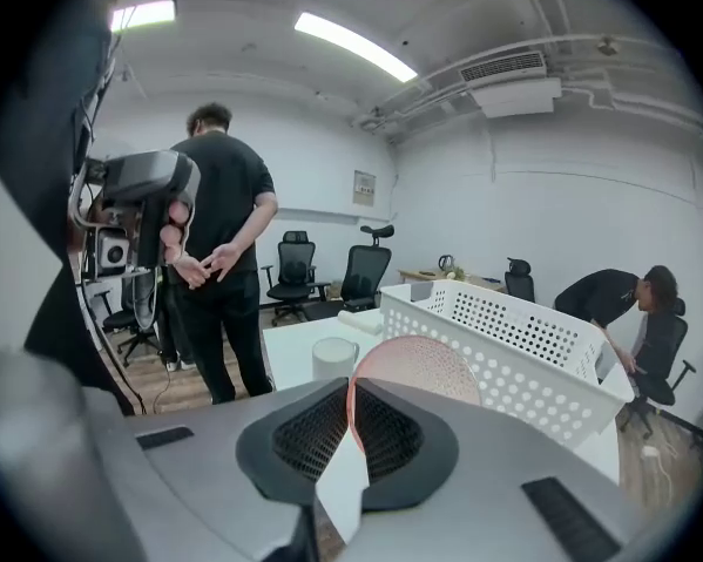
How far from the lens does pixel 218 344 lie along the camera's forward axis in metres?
0.783

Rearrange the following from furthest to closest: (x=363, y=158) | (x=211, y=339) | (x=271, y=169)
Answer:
(x=363, y=158) → (x=271, y=169) → (x=211, y=339)

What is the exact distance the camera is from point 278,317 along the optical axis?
88.40 inches

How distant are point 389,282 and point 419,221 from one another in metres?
1.333

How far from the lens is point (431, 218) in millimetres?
2634

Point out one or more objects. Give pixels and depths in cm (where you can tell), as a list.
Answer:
- mug (332, 359)
- white perforated basket (511, 333): 29.1 cm

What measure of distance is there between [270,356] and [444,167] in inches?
124.24

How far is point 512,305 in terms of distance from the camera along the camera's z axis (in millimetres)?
291

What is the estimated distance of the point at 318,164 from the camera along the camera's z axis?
240.1cm

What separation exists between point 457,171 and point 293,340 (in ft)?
9.688

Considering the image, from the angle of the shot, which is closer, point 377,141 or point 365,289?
point 365,289

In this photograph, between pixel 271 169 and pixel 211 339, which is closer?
pixel 211 339

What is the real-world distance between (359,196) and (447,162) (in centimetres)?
151.5

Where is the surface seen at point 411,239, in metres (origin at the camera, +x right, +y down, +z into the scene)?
(1.056, -0.733, 3.027)

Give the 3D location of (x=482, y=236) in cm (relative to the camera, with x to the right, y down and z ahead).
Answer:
(171.6, -60.4, 199.2)

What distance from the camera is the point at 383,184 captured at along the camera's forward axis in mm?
3111

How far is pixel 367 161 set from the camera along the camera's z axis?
2812 mm

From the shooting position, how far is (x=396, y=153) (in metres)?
3.044
